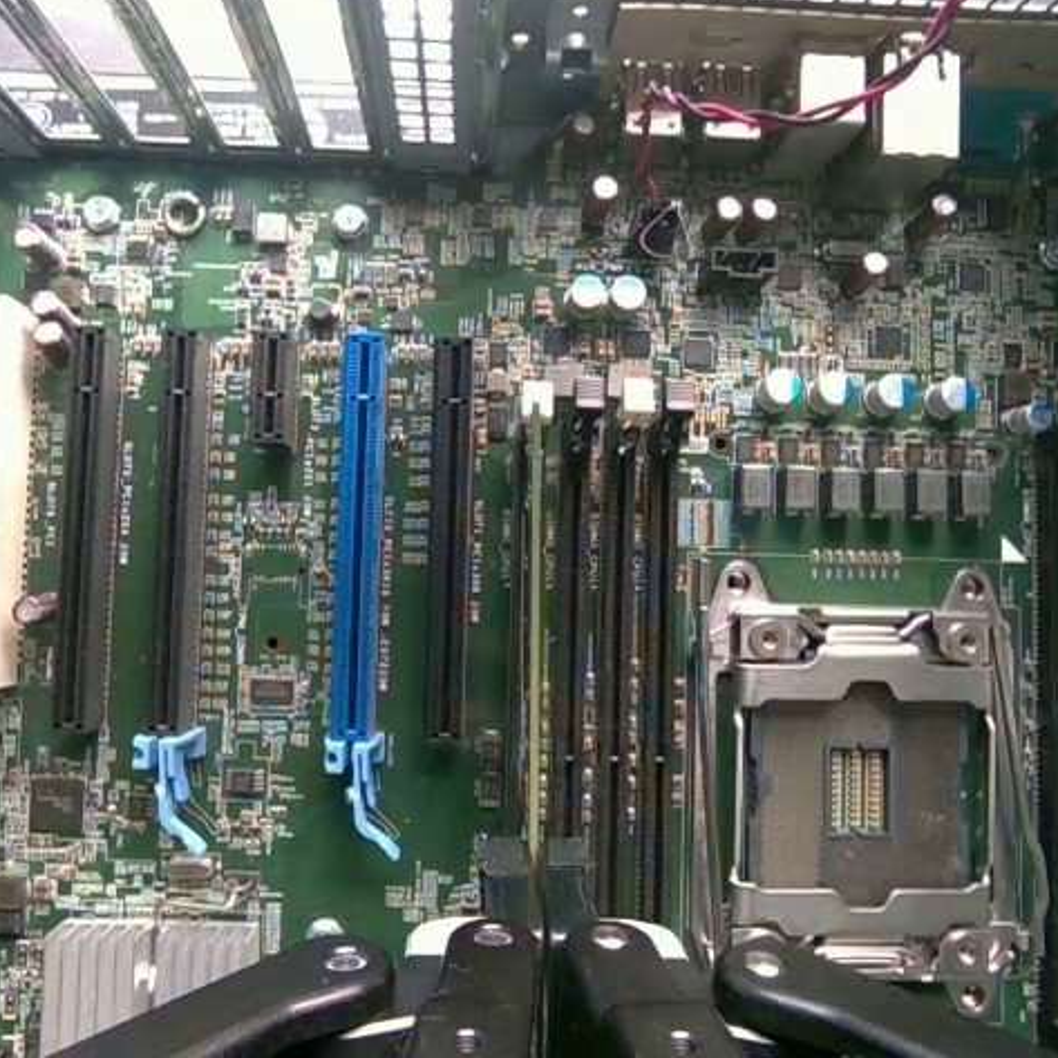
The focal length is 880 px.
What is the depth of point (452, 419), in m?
0.202
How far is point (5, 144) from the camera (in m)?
0.204
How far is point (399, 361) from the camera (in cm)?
20.9
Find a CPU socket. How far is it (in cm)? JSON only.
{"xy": [864, 770], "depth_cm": 20.4}
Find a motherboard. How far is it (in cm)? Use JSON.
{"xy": [294, 877], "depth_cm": 20.1}
